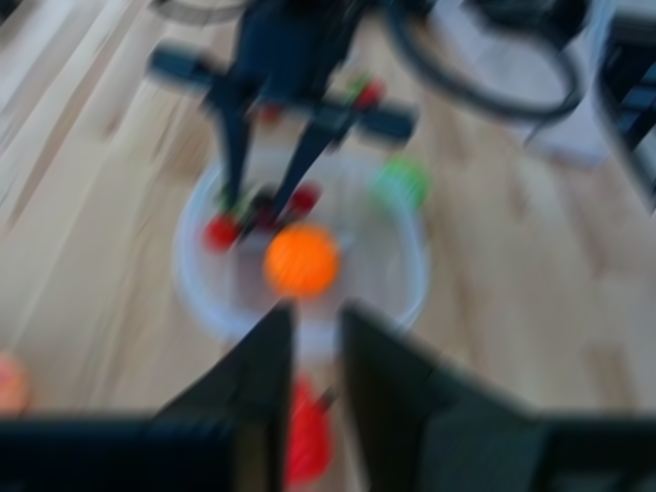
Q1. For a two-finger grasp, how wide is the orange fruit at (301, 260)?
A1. 0.051 m.

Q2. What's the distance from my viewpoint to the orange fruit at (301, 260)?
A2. 0.312 m.

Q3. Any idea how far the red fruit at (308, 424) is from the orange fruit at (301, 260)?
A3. 0.111 m.

